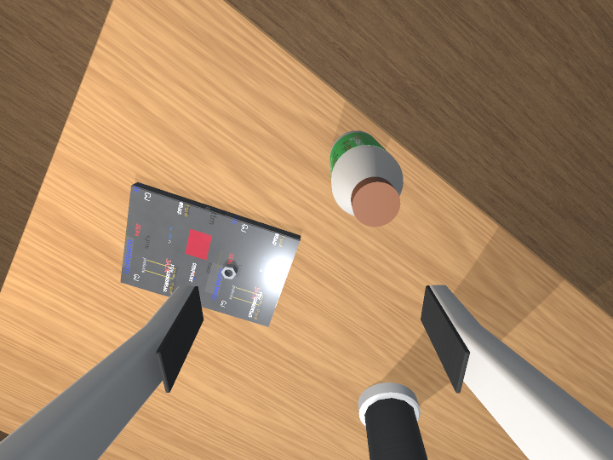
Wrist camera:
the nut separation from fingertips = 30.8 cm
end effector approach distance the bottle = 12.8 cm
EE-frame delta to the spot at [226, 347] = Left 12.1 cm, down 27.9 cm, forward 27.4 cm
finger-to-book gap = 31.3 cm
